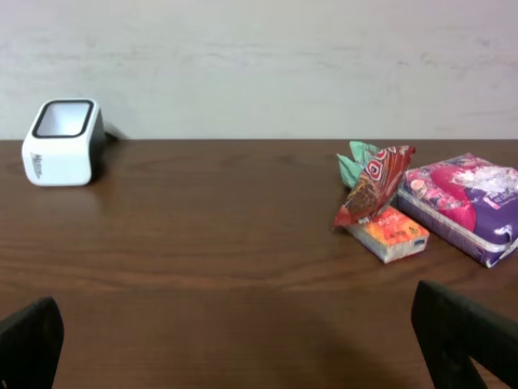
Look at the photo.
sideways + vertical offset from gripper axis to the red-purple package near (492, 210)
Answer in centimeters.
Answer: The sideways and vertical offset from the gripper's axis to the red-purple package near (492, 210) is 25.5 centimeters to the right and 8.3 centimeters down.
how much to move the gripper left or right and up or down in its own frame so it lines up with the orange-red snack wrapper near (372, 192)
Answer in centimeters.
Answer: The gripper should go 15.3 centimeters to the right and 8.3 centimeters down.
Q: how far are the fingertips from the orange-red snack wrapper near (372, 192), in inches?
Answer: Approximately 12.5 inches.
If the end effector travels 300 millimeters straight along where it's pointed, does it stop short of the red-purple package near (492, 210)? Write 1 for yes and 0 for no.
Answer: 0
